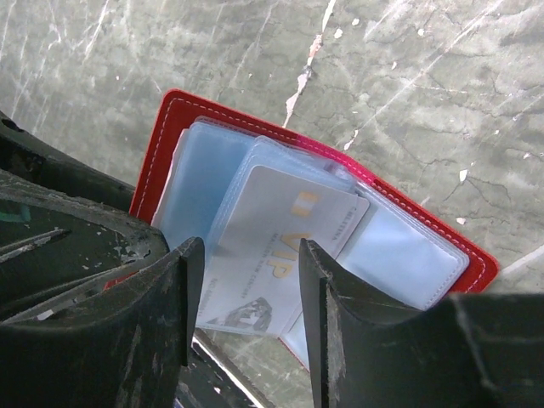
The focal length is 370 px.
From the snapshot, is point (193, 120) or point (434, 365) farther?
point (193, 120)

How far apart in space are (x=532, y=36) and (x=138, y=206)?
0.510ft

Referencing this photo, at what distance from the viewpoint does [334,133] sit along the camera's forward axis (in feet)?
0.565

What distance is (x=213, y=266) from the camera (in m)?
0.151

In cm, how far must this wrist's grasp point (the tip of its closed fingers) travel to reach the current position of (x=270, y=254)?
1.0

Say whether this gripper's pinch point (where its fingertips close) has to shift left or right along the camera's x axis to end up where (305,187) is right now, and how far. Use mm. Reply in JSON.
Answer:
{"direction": "right", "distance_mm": 21}

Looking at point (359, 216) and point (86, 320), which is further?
point (359, 216)

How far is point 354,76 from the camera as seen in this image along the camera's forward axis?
16.3 centimetres

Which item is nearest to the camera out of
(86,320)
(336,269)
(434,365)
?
(434,365)

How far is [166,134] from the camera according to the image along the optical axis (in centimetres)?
13.6

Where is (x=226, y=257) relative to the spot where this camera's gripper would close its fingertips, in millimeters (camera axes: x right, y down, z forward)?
(-10, 4, 1)

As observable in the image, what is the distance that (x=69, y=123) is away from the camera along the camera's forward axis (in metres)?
0.315

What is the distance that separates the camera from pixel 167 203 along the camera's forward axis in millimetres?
138

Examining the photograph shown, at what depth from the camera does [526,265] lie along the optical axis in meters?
0.135

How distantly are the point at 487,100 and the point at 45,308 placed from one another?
0.178 metres

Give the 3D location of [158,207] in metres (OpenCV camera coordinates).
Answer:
(-0.044, 0.001, 0.141)

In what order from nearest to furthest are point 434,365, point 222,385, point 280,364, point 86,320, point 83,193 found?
point 434,365
point 86,320
point 83,193
point 280,364
point 222,385

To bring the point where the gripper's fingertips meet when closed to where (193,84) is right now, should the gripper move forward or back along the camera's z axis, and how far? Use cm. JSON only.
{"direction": "forward", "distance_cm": 7.2}

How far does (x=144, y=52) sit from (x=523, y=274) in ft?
0.802

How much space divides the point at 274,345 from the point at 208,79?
0.158 metres

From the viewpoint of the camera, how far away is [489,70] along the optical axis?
0.439 ft

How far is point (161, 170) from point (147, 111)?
129 millimetres

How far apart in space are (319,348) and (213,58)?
173 millimetres

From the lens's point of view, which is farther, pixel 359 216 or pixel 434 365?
pixel 359 216

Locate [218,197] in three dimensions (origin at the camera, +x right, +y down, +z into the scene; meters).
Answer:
(-0.021, -0.002, 0.142)

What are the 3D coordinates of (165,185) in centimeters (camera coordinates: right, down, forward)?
(-4.0, -0.7, 13.8)

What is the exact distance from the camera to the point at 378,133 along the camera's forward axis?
160 mm
